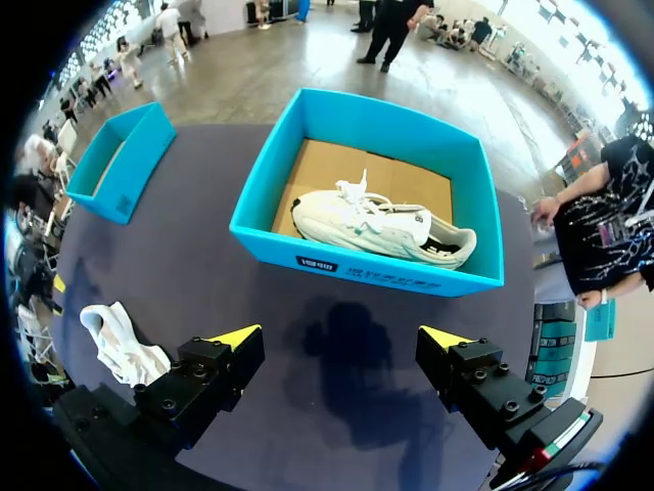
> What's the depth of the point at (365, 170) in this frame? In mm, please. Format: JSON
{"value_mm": 406}
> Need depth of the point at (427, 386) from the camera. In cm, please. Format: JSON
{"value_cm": 32.0}
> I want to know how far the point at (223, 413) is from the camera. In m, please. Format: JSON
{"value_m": 0.264}
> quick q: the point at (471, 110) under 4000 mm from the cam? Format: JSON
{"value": true}
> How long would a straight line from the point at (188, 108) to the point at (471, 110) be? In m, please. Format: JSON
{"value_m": 3.316}
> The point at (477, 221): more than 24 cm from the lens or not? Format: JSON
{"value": true}
